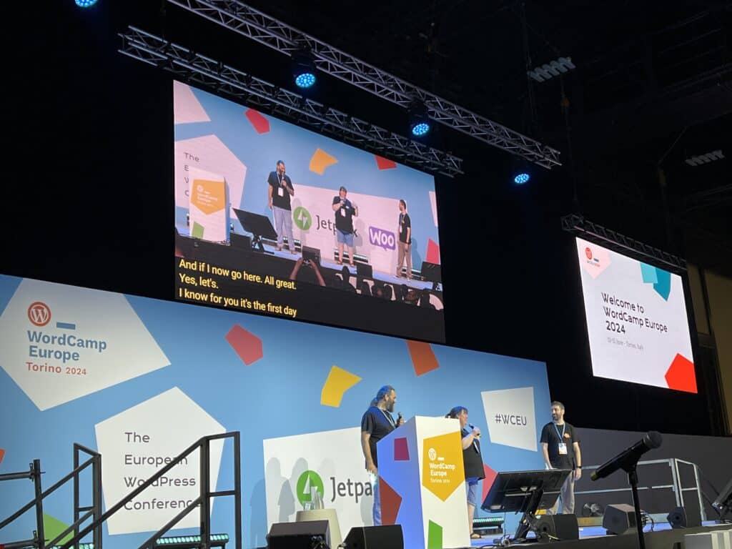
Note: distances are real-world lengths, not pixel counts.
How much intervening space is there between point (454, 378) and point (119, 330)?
4.03m

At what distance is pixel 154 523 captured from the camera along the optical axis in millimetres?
6188

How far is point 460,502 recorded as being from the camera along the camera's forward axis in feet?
16.9

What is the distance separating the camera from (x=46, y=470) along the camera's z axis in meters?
5.73

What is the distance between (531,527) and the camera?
213 inches

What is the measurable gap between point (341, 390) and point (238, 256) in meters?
1.69

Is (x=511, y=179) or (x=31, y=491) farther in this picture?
(x=511, y=179)

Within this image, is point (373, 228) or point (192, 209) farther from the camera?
point (373, 228)

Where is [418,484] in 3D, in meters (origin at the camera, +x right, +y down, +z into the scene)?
(0.31, 1.24, 4.86)

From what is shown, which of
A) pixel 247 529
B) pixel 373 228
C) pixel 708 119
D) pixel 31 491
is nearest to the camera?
pixel 31 491

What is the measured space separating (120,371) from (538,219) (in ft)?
22.4

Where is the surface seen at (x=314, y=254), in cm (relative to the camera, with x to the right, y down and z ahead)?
(-49, -20, 798)

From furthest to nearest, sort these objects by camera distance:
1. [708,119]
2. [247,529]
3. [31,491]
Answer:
[708,119] → [247,529] → [31,491]

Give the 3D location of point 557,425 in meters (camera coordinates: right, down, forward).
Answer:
(1.97, 1.55, 8.48)

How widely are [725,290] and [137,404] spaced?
12.5 m

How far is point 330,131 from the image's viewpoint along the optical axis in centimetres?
859

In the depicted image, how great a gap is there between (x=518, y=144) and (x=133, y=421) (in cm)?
531

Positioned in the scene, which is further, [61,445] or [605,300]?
[605,300]

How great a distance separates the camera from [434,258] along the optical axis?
922cm

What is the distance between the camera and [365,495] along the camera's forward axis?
779 cm

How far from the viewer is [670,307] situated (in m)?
12.5

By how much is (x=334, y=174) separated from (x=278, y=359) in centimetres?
208

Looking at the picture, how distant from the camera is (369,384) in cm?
824
